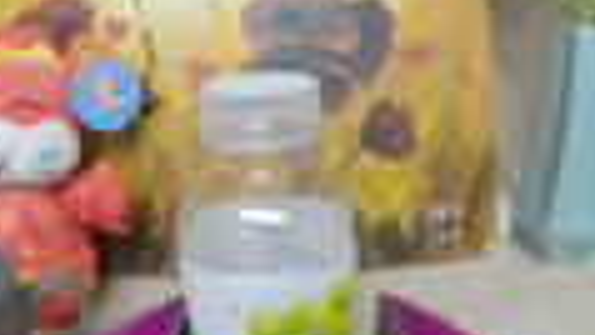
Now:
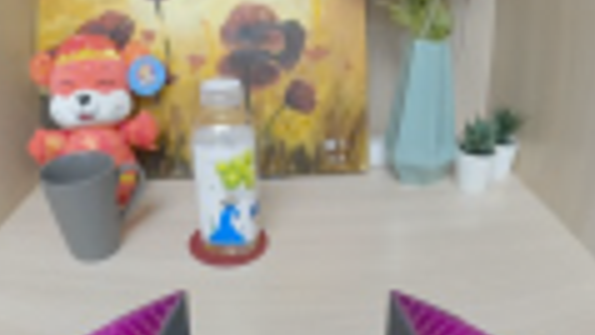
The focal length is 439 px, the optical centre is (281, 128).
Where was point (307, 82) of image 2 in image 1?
[400, 104]
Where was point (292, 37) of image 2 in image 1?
[371, 25]
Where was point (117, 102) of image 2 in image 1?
[48, 143]
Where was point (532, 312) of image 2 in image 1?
out of view
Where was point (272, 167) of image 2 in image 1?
hidden
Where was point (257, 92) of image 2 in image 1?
hidden
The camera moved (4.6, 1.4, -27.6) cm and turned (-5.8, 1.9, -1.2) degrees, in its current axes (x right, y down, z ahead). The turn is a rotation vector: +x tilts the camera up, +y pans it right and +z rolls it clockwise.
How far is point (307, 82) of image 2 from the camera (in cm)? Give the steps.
Match in image 1: (400, 104)
Lens distortion: small
Without the rotation = (400, 104) rotated by (5.8, -1.9, 1.2) degrees = (387, 62)
Parallax in x = 387 − 307 = 80 px
Pixels from centre = 387 − 281 = 106 px
Depth = (focal length × move right − pixels from centre × move ahead) / parallax = (439 × 4.6 − 106 × (-27.6)) / 80 = (2019.4 − (-2925.6)) / 80 = 4945 / 80 = 61.8 cm
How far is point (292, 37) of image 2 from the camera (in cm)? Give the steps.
Match in image 1: (371, 25)
Lens distortion: small
Without the rotation = (371, 25) rotated by (5.8, -1.9, 1.2) degrees = (361, -21)
Parallax in x = 361 − 292 = 69 px
Pixels from centre = 361 − 281 = 80 px
Depth = (focal length × move right − pixels from centre × move ahead) / parallax = (439 × 4.6 − 80 × (-27.6)) / 69 = (2019.4 − (-2208)) / 69 = 4227.4 / 69 = 61.3 cm
